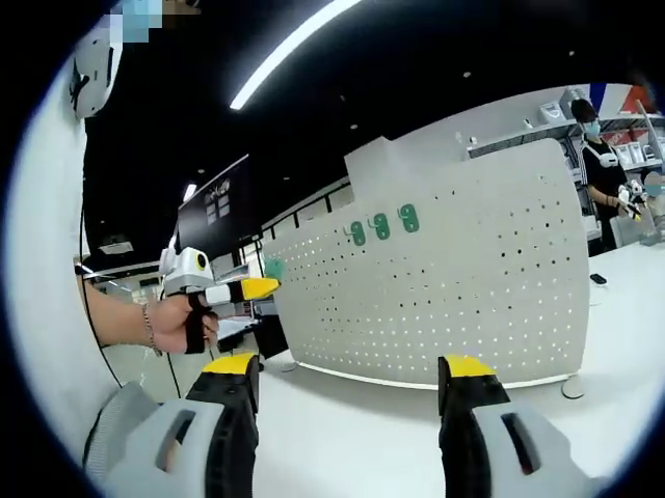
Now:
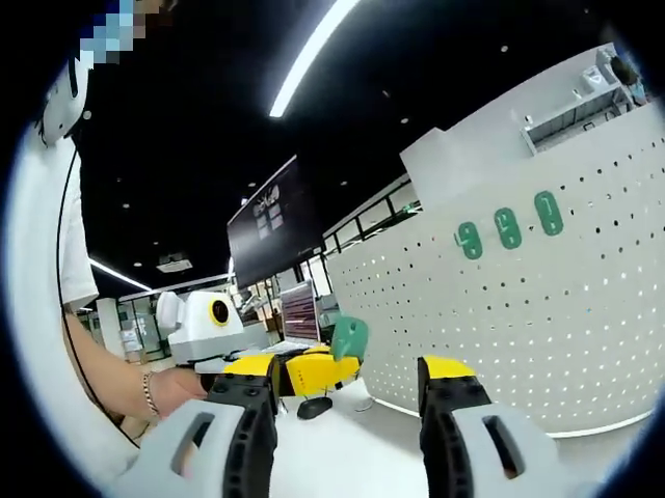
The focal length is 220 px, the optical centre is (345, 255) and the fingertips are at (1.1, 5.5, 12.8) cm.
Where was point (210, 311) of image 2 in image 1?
[196, 260]
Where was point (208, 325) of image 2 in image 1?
[195, 268]
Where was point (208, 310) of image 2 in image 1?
[195, 259]
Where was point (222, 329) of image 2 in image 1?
[202, 272]
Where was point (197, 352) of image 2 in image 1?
[188, 281]
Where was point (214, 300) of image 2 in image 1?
[198, 253]
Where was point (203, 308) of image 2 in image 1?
[192, 257]
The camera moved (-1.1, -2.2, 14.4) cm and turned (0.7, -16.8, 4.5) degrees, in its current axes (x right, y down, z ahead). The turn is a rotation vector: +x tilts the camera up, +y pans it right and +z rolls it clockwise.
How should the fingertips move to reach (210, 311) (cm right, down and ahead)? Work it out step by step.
Match in image 1: (196, 260)
Lens distortion: too large to triangulate
Depth by eye: about 15.7 cm
Right of the camera: about -11.4 cm
Down from the camera: about 4.8 cm
From the fingertips = (right, down, depth) - fingertips = (-11.4, 4.8, 15.7) - (1.1, 5.5, 12.8) = (-12.5, -0.7, 2.9) cm
Is that point where the fingertips would close? no
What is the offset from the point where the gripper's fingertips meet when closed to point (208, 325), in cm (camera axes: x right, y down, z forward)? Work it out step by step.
Match in image 1: (195, 268)
Lens distortion: too large to triangulate
Depth by eye: about 15.1 cm
Right of the camera: about -11.4 cm
Down from the camera: about 5.9 cm
From the fingertips = (right, down, depth) - fingertips = (-11.4, 5.9, 15.1) - (1.1, 5.5, 12.8) = (-12.5, 0.4, 2.3) cm
Is that point where the fingertips would close? no
